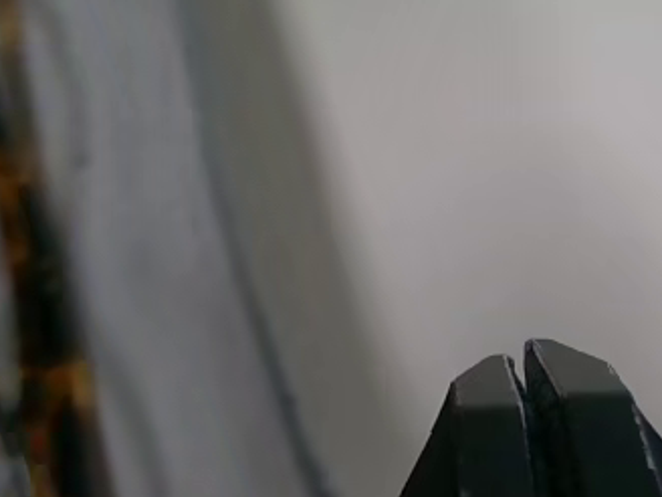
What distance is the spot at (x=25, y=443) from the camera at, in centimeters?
12.2 cm
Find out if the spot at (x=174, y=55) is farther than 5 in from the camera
Yes
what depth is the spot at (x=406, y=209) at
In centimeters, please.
16.0 cm
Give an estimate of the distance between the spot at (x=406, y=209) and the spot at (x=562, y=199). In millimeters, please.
37 mm
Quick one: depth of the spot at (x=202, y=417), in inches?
5.0 in
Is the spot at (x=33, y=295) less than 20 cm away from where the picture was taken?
Yes
